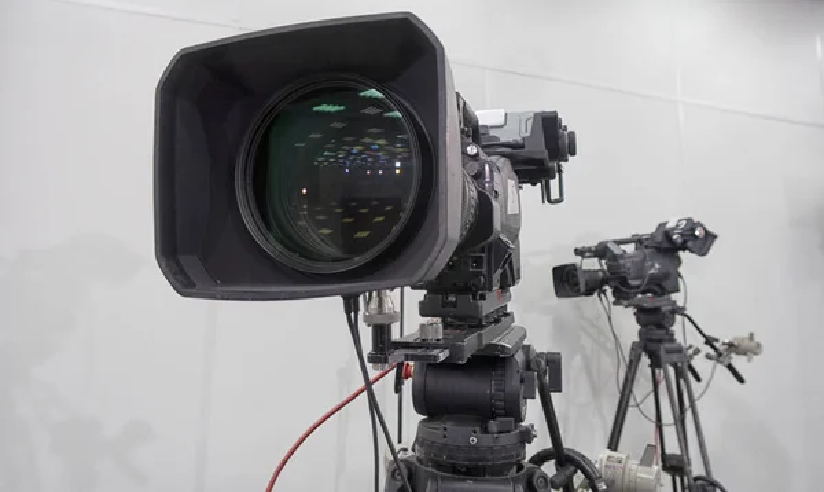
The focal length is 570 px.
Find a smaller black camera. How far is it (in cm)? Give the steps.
Pixel: (635, 263)
Edges: (555, 287), (717, 237)
Size in pixels = sqrt((717 - 555)^2 + (287 - 237)^2) = 170 px
Real size: about 56.1 cm
Distance = focal length * real size / size in pixels = 570 * 56.1 / 170 = 188.1 cm
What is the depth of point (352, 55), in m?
0.872
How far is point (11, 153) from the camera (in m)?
1.626
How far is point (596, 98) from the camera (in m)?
2.373
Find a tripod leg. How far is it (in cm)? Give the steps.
Pixel: (698, 426)
Edges: (681, 366), (710, 477)
Size in pixels = sqrt((710 - 681)^2 + (477 - 366)^2) = 115 px
Real size: about 38.4 cm
Distance = focal length * real size / size in pixels = 570 * 38.4 / 115 = 190.3 cm
